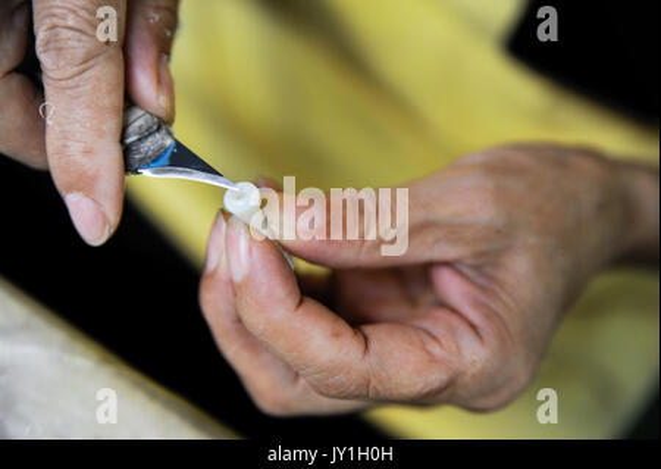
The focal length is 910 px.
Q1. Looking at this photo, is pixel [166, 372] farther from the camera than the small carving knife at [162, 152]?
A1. Yep

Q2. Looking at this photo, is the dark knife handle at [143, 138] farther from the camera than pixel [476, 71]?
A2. Nope

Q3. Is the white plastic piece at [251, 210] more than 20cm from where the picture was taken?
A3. Yep

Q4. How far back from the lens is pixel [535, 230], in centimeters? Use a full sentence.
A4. The z-distance from the camera to pixel [535, 230] is 33.8cm.

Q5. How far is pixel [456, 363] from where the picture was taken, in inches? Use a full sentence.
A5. Pixel [456, 363] appears at a camera distance of 12.3in.

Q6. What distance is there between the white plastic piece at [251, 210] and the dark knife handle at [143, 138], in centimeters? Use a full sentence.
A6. The white plastic piece at [251, 210] and the dark knife handle at [143, 138] sit about 4.4cm from each other.

